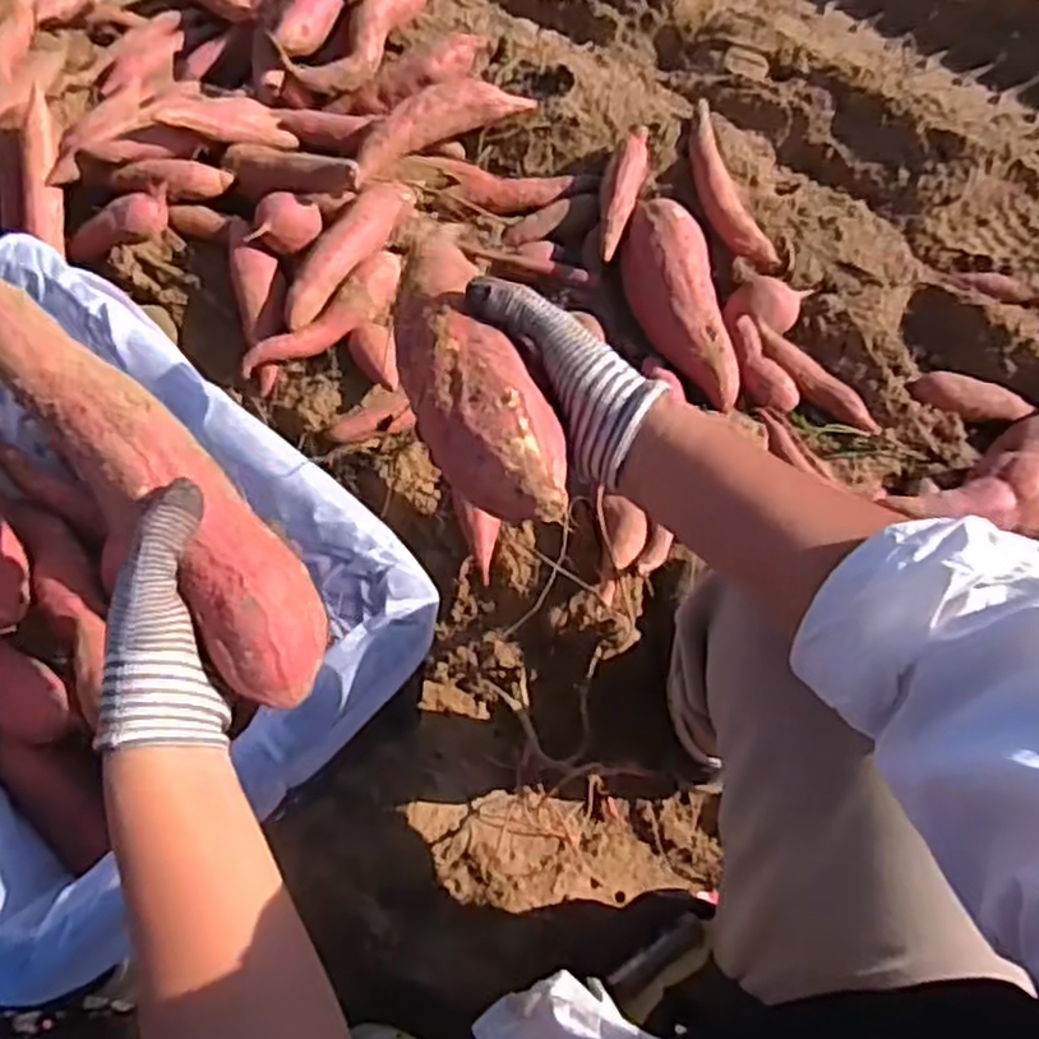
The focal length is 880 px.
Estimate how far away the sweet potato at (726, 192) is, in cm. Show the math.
Endpoints: (697, 102), (780, 270)
True size ≈ 23.3 cm
Size in the image = sqrt((780 - 697)^2 + (270 - 102)^2) = 187 px
Depth = focal length * true size / size in the image = 880 * 23.3 / 187 = 109.6 cm
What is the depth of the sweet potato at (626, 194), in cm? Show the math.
Endpoints: (647, 127), (599, 254)
True size ≈ 16.5 cm
Size in the image = sqrt((647 - 599)^2 + (254 - 127)^2) = 136 px
Depth = focal length * true size / size in the image = 880 * 16.5 / 136 = 106.8 cm
